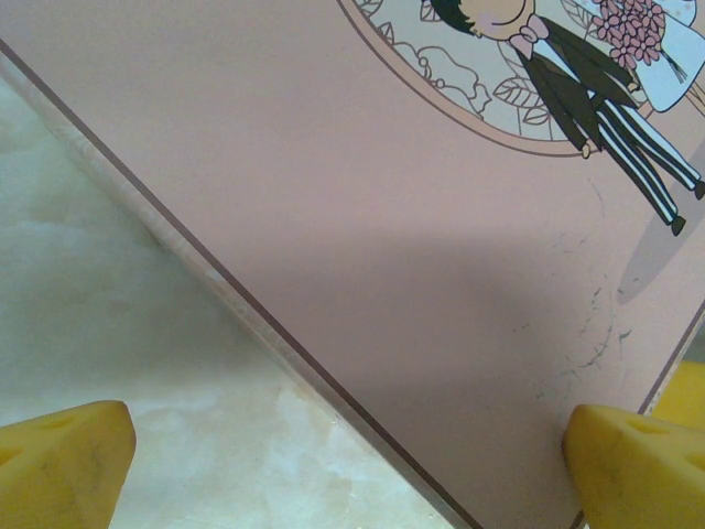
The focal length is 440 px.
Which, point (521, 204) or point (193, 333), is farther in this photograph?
point (193, 333)

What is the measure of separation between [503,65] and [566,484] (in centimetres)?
9.7

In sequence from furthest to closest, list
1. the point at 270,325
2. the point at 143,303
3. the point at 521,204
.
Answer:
1. the point at 143,303
2. the point at 521,204
3. the point at 270,325

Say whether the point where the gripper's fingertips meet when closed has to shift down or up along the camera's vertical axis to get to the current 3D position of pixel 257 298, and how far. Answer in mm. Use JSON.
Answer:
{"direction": "up", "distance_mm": 29}

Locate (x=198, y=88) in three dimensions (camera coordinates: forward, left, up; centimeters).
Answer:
(8.3, 2.8, 3.4)

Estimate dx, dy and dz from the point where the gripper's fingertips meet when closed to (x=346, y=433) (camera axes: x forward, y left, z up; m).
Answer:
(0.072, 0.000, -0.029)

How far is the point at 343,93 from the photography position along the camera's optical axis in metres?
0.091

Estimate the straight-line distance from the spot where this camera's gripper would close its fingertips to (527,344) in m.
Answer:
0.043

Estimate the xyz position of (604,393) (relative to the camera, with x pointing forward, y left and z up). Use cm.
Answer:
(9.8, -5.9, -2.9)

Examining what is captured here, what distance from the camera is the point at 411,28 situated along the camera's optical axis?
99 millimetres

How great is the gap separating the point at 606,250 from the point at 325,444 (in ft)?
0.379

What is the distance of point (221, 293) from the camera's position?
7.9cm

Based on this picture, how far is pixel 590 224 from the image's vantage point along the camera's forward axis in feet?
0.342

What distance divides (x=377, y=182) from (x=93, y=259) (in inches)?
4.50

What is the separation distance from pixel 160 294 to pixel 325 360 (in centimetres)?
9.8

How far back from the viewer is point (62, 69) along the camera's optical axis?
0.076 meters

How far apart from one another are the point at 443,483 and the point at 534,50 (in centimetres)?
10.4

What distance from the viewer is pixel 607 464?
3.15 inches

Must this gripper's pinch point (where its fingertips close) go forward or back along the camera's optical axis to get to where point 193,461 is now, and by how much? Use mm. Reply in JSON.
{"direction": "forward", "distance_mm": 56}

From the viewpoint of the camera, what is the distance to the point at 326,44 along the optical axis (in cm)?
9.2

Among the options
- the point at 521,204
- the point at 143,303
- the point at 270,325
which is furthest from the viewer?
the point at 143,303

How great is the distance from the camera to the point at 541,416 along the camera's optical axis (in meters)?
0.092

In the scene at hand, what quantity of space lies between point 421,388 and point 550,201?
54 millimetres

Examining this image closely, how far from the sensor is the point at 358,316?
0.084 meters

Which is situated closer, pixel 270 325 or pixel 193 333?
pixel 270 325

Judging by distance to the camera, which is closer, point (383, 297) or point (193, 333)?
point (383, 297)

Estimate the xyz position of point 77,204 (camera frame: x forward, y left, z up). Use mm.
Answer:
(153, 95, 23)
